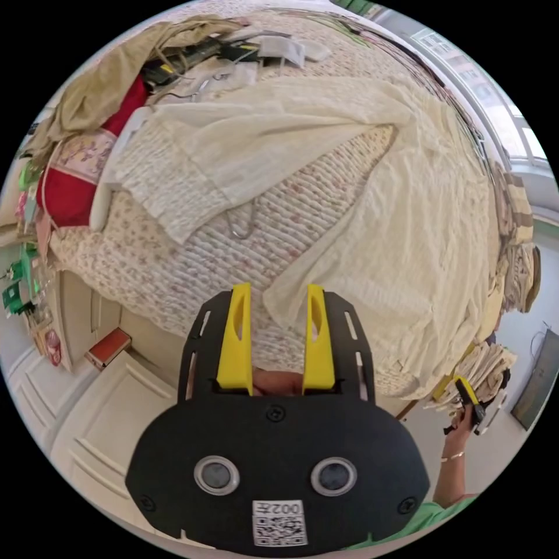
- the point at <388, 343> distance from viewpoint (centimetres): 25.5
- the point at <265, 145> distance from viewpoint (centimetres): 14.5
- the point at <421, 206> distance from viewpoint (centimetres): 18.4
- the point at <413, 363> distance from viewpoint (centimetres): 28.7
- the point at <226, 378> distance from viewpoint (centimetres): 6.1
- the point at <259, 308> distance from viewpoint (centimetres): 19.3
